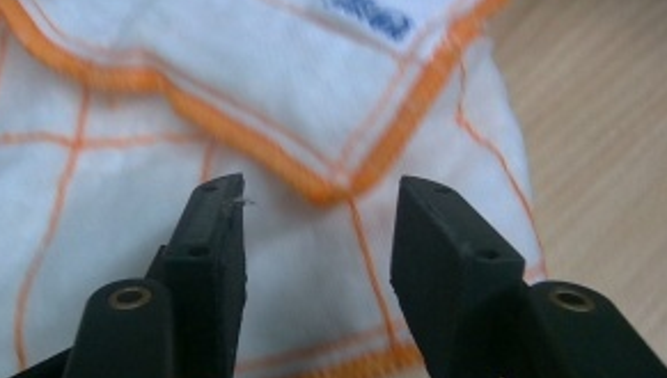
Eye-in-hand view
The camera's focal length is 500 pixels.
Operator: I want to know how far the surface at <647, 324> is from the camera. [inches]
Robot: Maybe 5.6 inches.
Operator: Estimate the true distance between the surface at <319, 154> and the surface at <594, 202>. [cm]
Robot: The distance is about 9.2 centimetres.
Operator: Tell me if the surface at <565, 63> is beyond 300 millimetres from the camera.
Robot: No.
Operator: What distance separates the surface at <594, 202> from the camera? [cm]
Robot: Roughly 16.0 centimetres.
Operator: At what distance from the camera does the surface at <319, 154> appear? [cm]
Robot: Around 12.2 centimetres.
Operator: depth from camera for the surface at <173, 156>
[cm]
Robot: Depth: 14.8 centimetres.
